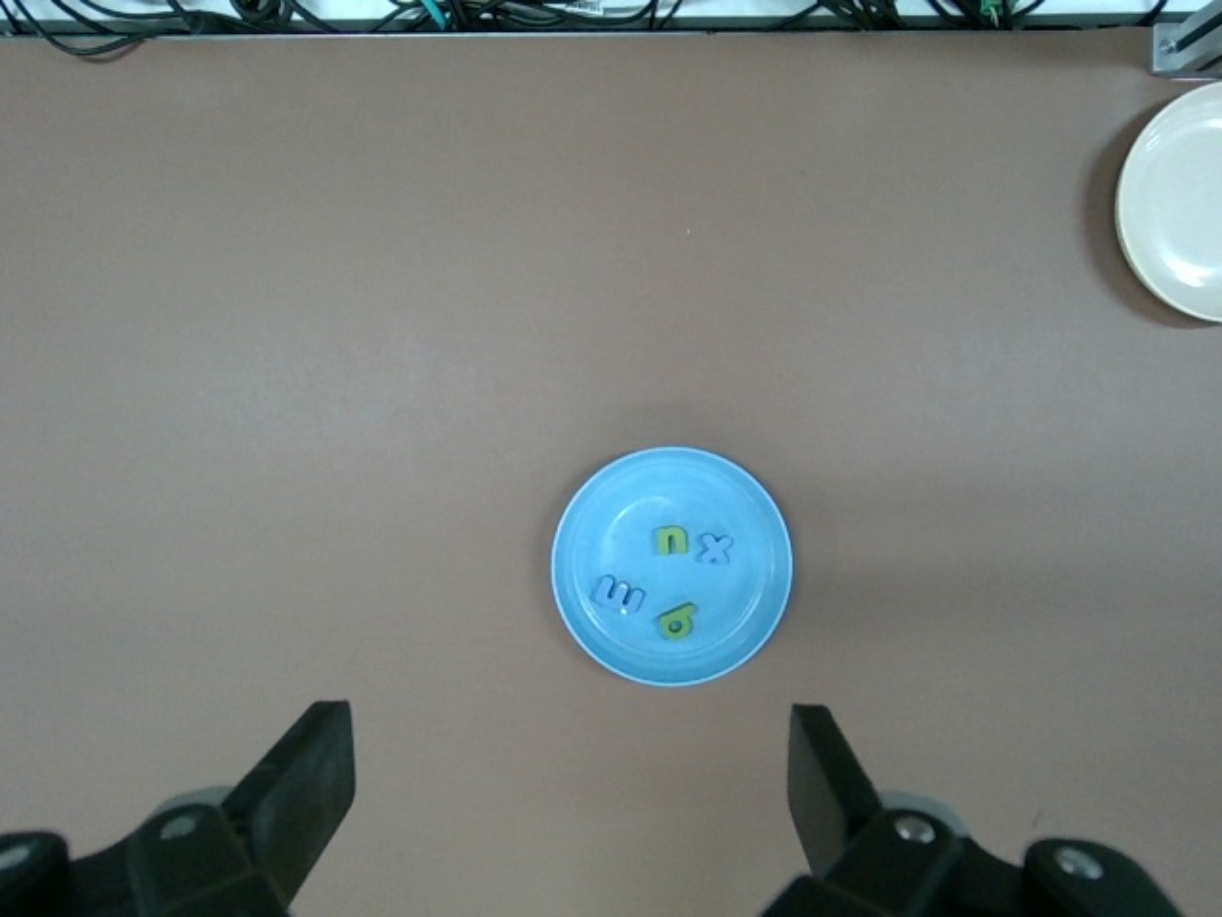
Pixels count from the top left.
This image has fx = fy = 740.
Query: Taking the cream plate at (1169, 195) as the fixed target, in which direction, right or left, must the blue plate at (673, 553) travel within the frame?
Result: right
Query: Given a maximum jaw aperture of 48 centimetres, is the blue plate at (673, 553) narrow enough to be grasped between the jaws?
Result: yes
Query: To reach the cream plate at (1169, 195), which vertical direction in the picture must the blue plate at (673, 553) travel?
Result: up
